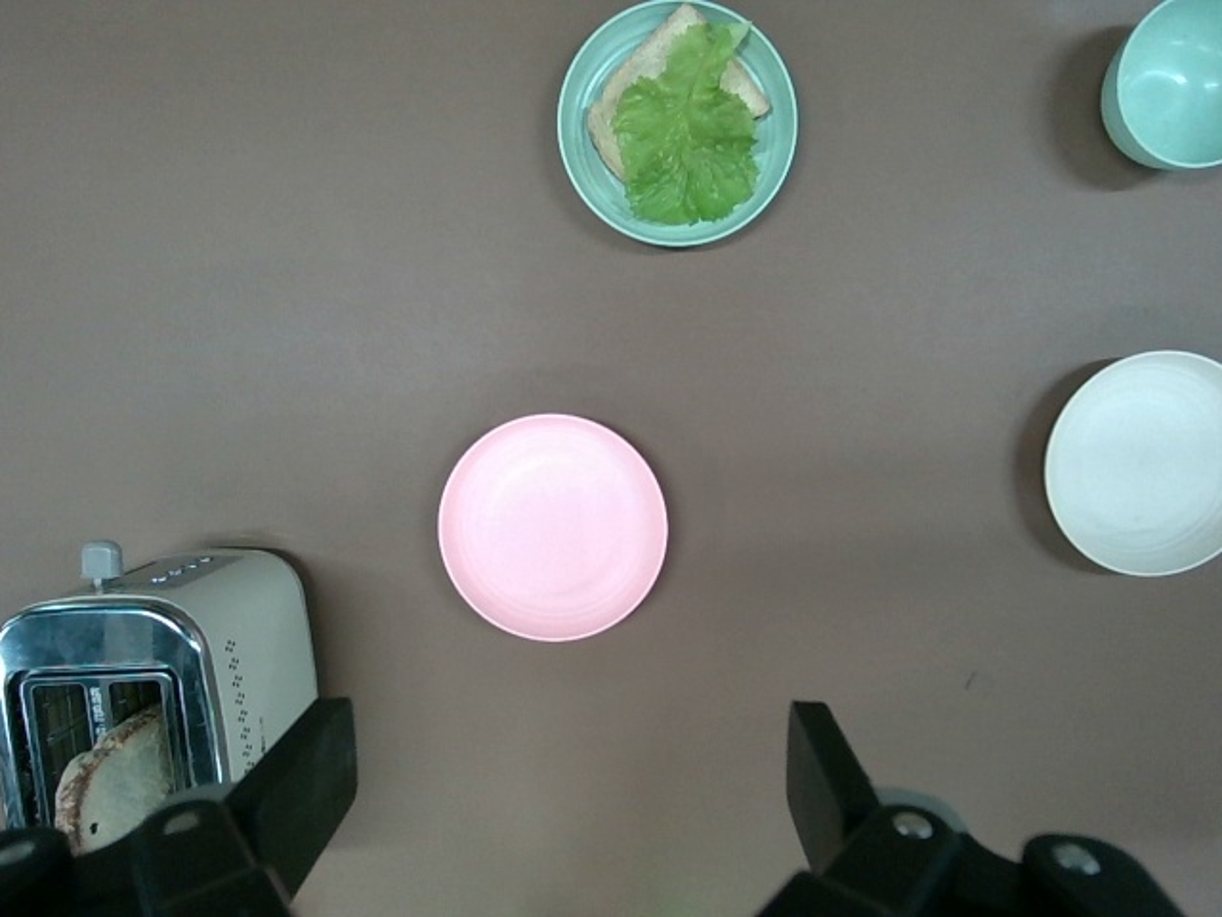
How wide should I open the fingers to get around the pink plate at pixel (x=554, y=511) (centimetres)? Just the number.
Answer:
20
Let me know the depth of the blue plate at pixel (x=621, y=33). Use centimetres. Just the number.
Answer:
61
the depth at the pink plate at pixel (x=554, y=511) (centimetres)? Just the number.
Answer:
66
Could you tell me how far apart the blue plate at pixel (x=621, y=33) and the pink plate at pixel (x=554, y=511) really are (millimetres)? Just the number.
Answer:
408
